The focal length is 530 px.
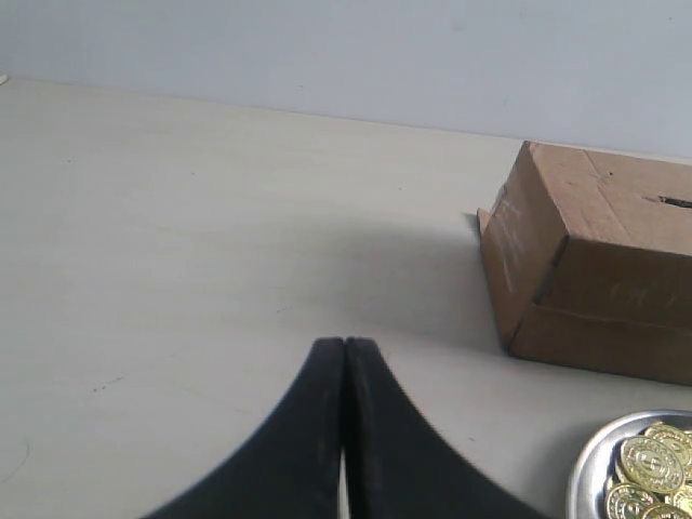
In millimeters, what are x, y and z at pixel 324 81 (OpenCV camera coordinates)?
(-23, -186, 644)

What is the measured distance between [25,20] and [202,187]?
1.048 ft

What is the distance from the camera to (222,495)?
6.1cm

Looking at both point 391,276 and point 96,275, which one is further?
point 391,276

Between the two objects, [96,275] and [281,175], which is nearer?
[96,275]

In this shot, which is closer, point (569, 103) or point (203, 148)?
point (203, 148)

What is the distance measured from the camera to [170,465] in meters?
0.278

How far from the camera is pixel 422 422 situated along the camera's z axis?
0.275 feet

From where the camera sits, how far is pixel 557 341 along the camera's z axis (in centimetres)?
35.4

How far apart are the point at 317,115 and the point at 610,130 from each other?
374mm

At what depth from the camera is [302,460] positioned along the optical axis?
0.233 feet

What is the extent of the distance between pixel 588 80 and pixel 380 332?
18.08 inches

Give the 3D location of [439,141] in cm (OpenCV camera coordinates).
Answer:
(11.7, -11.5, 65.0)

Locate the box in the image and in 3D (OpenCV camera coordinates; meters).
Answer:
(597, 269), at (0.151, 0.020, 0.319)

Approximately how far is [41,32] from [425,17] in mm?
436

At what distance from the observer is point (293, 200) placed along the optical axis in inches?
19.69

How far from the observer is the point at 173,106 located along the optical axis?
63.7cm

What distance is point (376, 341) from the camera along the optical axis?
36.6 cm
